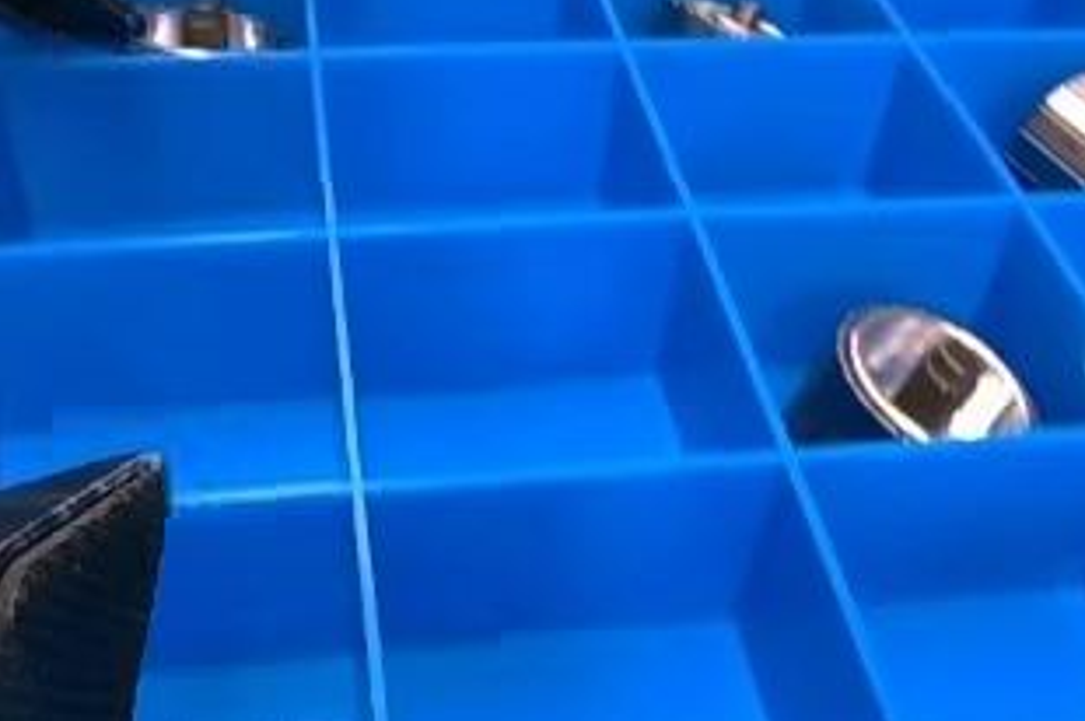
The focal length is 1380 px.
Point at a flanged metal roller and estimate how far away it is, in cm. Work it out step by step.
Location: (908, 376)
Opposite edges: (809, 375), (1008, 370)
Size in pixels = sqrt((1008 - 809)^2 + (375 - 370)^2) = 199 px
Real size: about 2.9 cm
Depth = focal length * real size / size in pixels = 1380 * 2.9 / 199 = 20.1 cm
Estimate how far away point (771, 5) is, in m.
0.29
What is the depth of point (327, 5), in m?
0.28
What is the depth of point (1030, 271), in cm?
21.7
